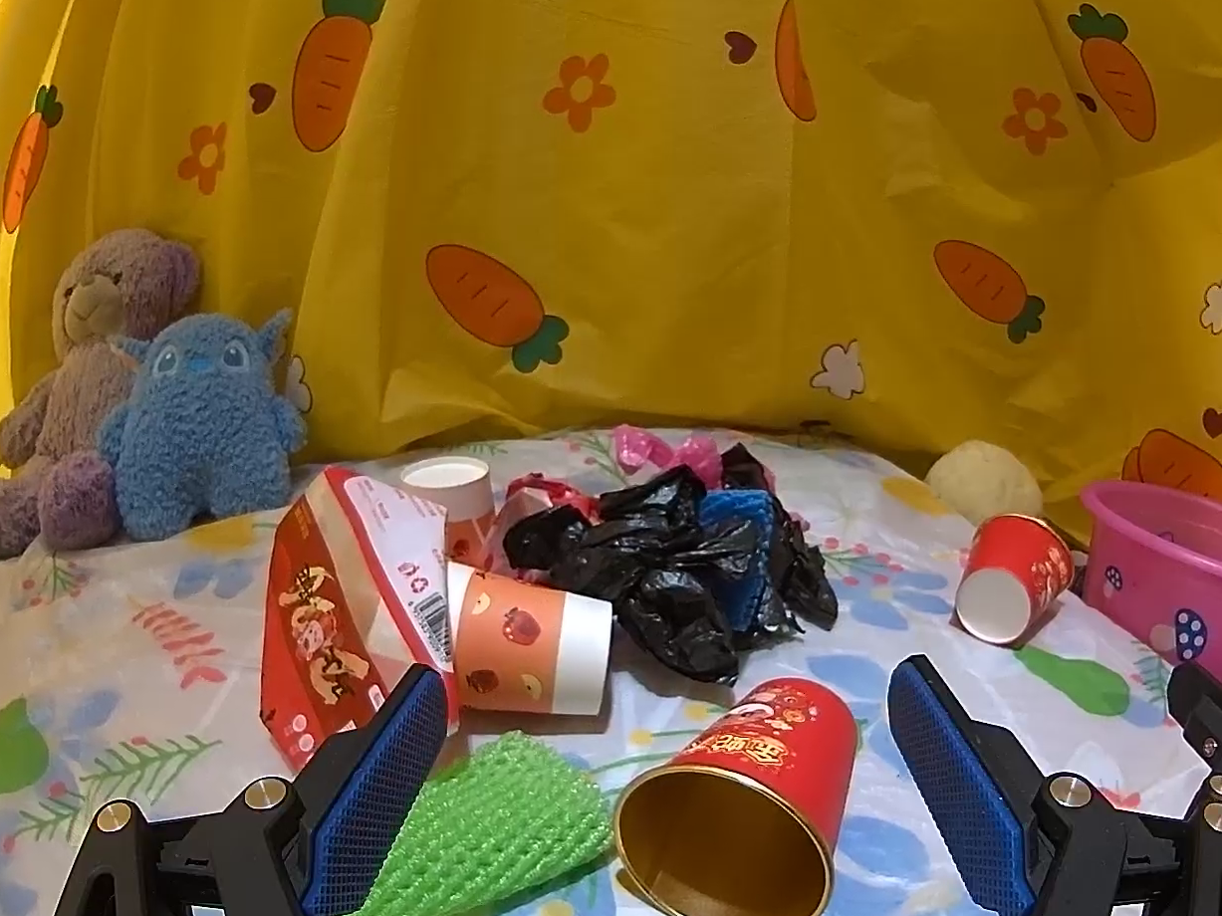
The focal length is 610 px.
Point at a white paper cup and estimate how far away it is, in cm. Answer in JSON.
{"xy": [529, 645], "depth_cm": 24.1}
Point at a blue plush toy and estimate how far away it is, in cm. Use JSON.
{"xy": [203, 433], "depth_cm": 38.3}
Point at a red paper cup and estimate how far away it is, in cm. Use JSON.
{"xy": [1016, 569], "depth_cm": 32.0}
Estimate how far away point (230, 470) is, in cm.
40.3
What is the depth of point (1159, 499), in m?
0.435
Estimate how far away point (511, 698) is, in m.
0.242
